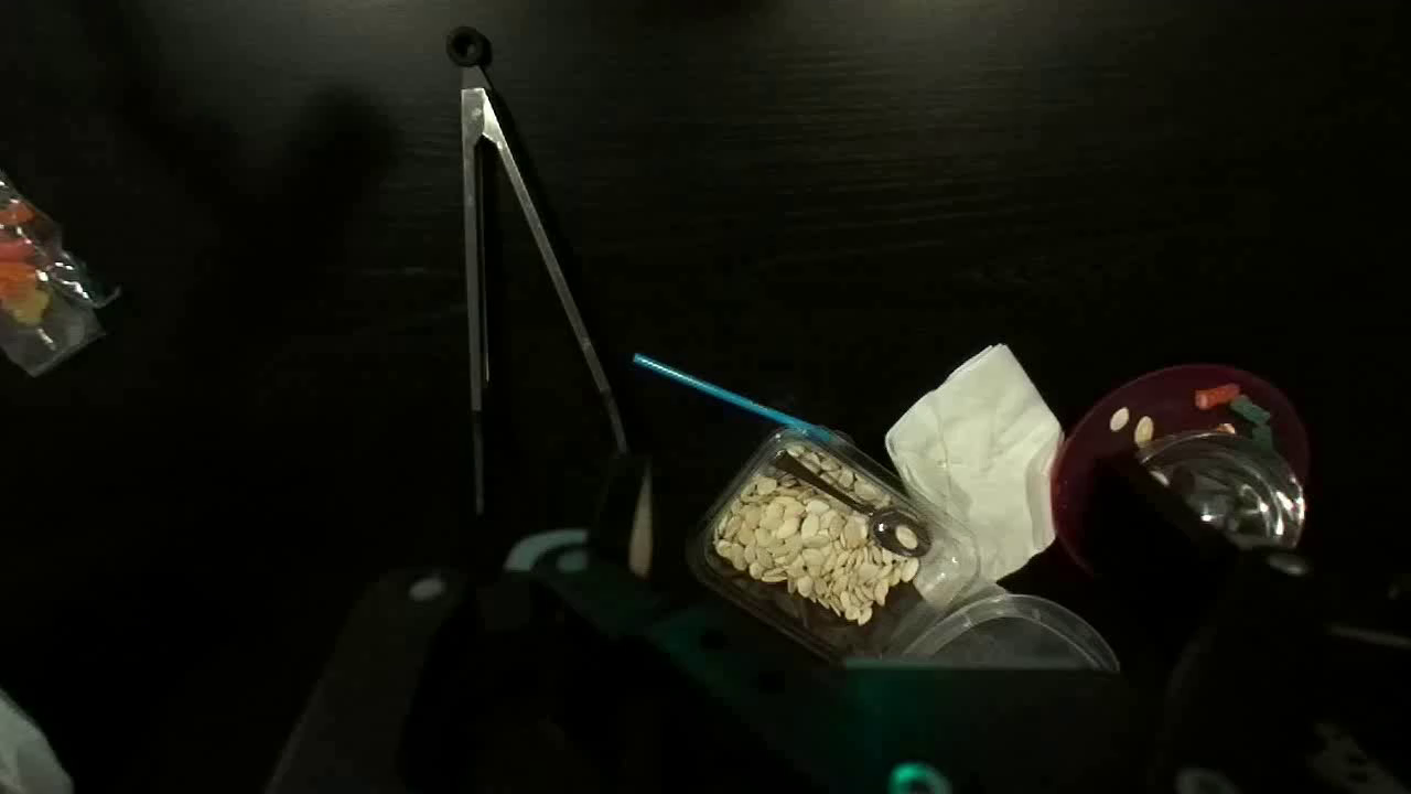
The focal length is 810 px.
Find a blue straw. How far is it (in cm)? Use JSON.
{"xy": [644, 362], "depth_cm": 58.8}
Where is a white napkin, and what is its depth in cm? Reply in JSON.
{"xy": [972, 439], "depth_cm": 59.7}
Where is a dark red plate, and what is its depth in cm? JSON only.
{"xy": [1159, 395], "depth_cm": 58.6}
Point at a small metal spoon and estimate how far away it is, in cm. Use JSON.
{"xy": [889, 519], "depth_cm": 60.4}
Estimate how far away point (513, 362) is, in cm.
59.1
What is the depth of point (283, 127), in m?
0.542
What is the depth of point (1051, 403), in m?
0.594
